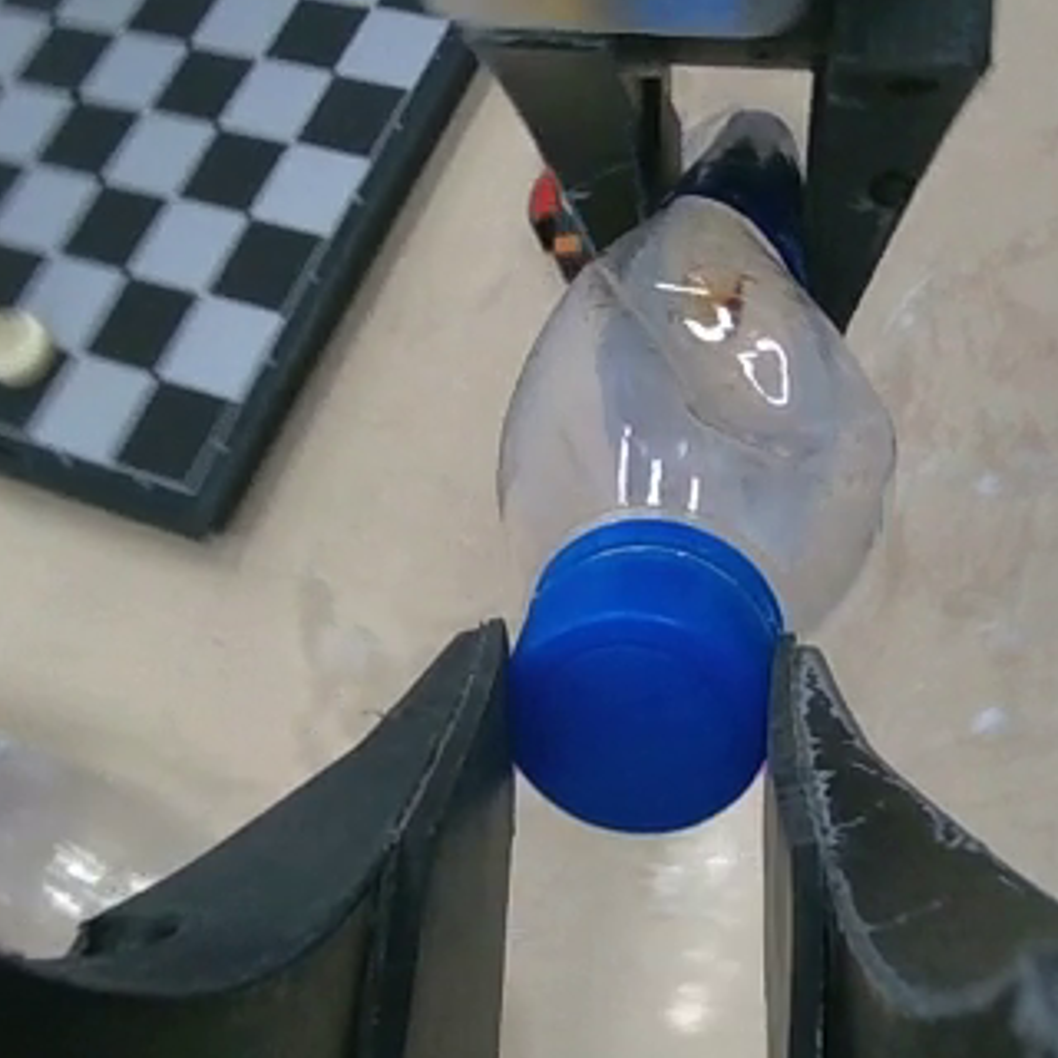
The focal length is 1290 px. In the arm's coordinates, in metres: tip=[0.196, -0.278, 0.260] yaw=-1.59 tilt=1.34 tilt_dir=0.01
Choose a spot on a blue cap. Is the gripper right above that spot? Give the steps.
Blue cap: at (656, 626)
Spot straight below the gripper: (637, 666)
Gap right in the image ≈ 0.005 m
Gap up in the image ≈ -0.001 m
Image right, in the arm's axes = (cos(yaw), sin(yaw)) = (cos(-1.59), sin(-1.59)) = (-0.019, -1.000)
Image up, in the arm's axes = (-sin(yaw), cos(yaw)) = (1.000, -0.019)
Move = gap right · image right + gap up · image up = 0.005 · (-0.019, -1.000) + (-0.001) · (1.000, -0.019) = (-0.001, -0.005) m
Goal = tip + move = (0.196, -0.278) + (-0.001, -0.005) = (0.195, -0.283) m
Length of the move = √((-0.001)² + (-0.005)²) = 0.005 m
Lined up (within 0.02 m)? 0.005 < 0.02, so yes
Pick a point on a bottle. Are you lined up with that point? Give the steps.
Bottle: at (699, 434)
Spot straight below the gripper: (637, 666)
Gap right in the image ≈ 0.005 m
Gap up in the image ≈ 0.035 m
Image right, in the arm's axes = (cos(yaw), sin(yaw)) = (cos(-1.59), sin(-1.59)) = (-0.019, -1.000)
Image up, in the arm's axes = (-sin(yaw), cos(yaw)) = (1.000, -0.019)
Move = gap right · image right + gap up · image up = 0.005 · (-0.019, -1.000) + 0.035 · (1.000, -0.019) = (0.035, -0.006) m
Goal = tip + move = (0.196, -0.278) + (0.035, -0.006) = (0.231, -0.284) m
Length of the move = √(0.035² + (-0.006)²) = 0.036 m
Lined up (within 0.02 m)? 0.036 ≥ 0.02, so no
